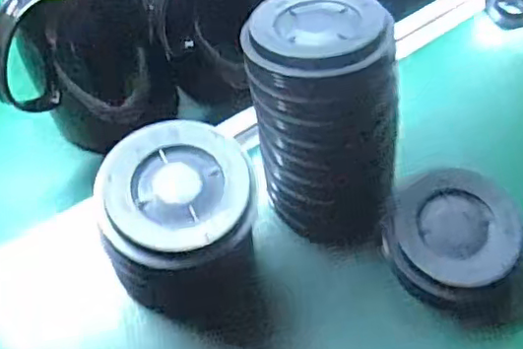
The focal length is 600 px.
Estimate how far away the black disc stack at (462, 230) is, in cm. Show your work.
Edges: (382, 239), (522, 239)
Physical size: about 12.9 cm
Apparent size = 522 - 382 = 140 px
Distance from the camera = focal length * physical size / apparent size = 600 * 12.9 / 140 = 55.3 cm
